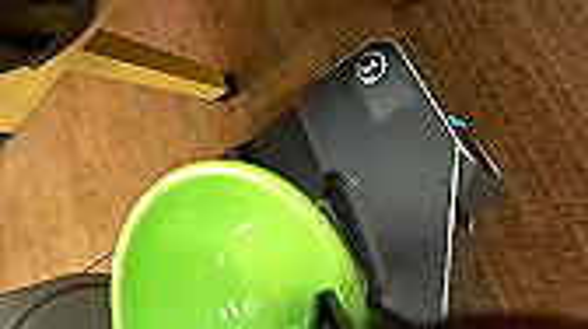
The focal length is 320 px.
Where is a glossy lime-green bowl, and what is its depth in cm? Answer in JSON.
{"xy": [232, 250], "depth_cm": 16.9}
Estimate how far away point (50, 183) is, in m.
1.991
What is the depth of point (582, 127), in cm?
61.1
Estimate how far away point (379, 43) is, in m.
0.530
